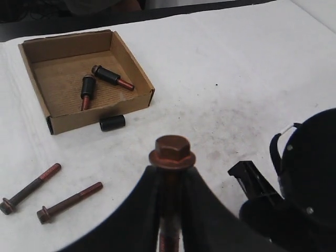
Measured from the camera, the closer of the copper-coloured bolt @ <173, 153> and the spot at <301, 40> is the copper-coloured bolt @ <173, 153>.
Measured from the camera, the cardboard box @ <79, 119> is 0.347 m away.
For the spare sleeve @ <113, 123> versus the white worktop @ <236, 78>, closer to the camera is the spare sleeve.
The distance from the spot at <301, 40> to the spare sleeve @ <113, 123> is 0.538 m.
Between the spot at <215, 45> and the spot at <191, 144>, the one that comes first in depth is the spot at <191, 144>.
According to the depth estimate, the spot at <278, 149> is 0.415 m from the camera.
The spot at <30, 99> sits 0.378 m from the camera.
